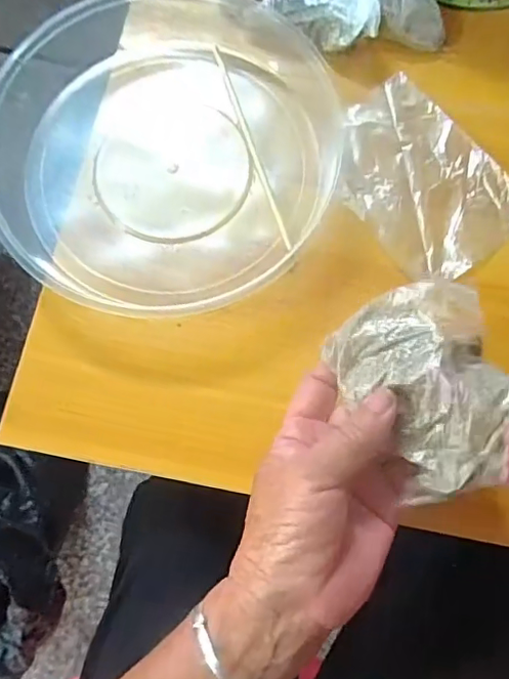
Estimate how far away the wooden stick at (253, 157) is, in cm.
40.2
